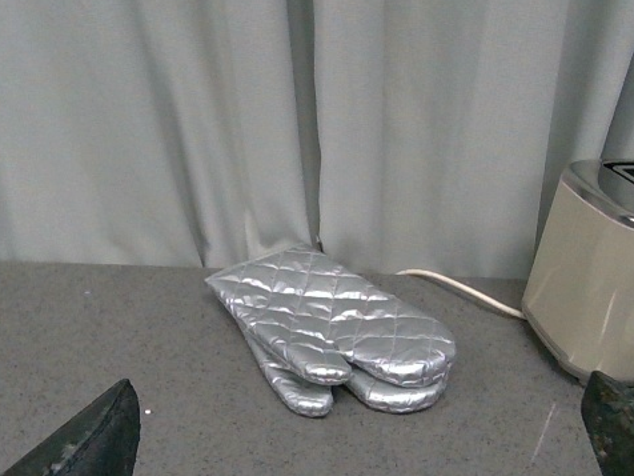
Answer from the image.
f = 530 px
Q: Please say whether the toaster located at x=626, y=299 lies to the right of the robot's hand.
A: Yep
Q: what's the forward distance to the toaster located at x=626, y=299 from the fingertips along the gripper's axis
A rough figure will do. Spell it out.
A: Three hundred thirteen millimetres
